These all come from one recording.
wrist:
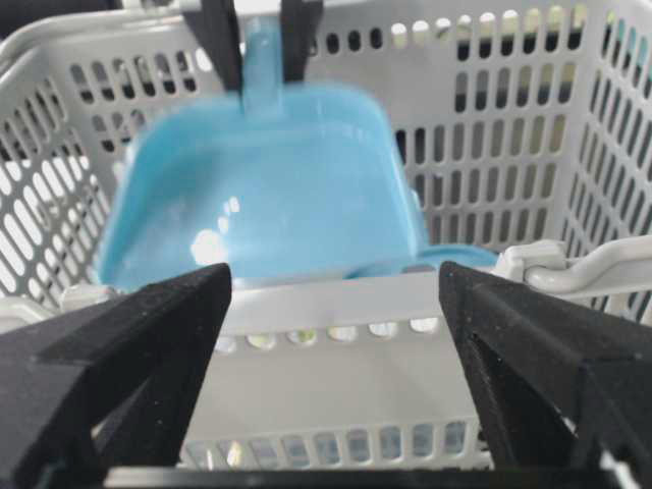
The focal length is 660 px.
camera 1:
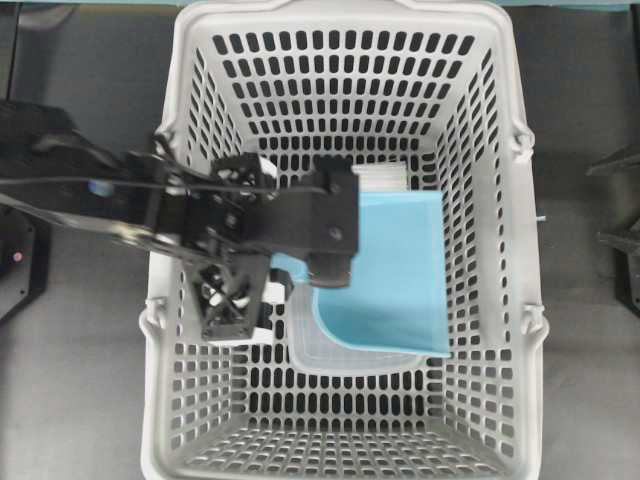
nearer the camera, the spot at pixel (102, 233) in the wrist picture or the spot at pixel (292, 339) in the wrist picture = The spot at pixel (292, 339) in the wrist picture
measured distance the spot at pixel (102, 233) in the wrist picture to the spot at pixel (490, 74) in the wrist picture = 29.7 cm
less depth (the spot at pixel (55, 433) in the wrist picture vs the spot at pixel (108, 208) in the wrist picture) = The spot at pixel (55, 433) in the wrist picture
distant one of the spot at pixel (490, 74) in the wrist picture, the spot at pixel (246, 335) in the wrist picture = The spot at pixel (490, 74) in the wrist picture
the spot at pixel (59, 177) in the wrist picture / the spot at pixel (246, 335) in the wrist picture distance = 27.1 cm
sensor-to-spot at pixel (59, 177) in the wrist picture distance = 43.3 cm
